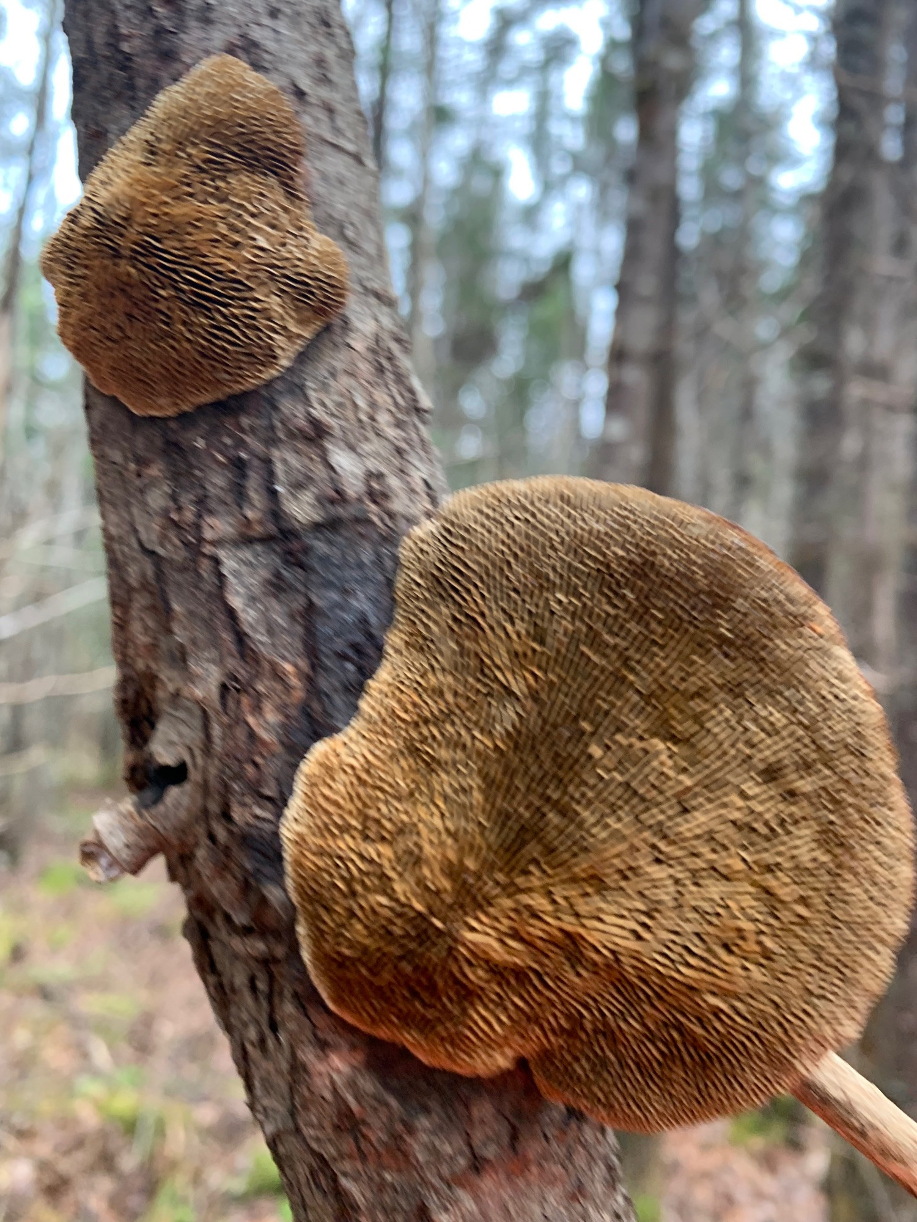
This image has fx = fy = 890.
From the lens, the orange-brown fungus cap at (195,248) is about 14 centimeters away.
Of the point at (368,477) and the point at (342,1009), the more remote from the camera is the point at (368,477).
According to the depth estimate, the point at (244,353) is 15 centimeters from the camera.
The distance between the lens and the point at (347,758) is 13 centimeters.
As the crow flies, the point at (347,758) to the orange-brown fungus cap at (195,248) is 9 centimeters.
